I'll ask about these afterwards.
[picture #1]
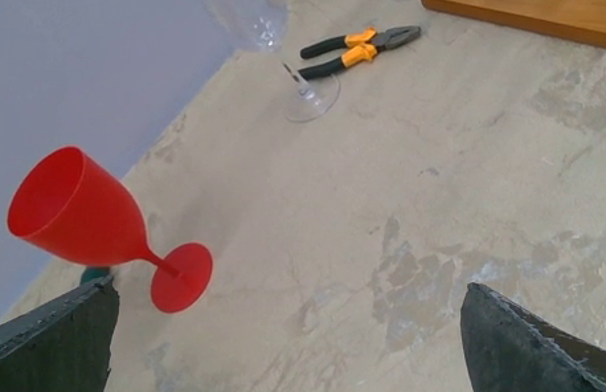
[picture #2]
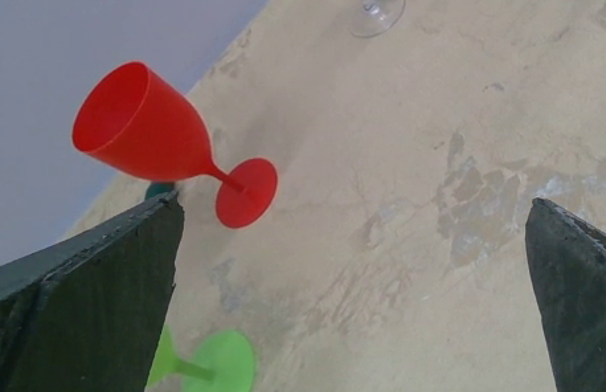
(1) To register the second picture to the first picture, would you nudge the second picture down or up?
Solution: Down
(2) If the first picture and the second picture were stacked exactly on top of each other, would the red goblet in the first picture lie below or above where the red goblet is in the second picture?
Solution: Below
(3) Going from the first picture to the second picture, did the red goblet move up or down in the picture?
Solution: Up
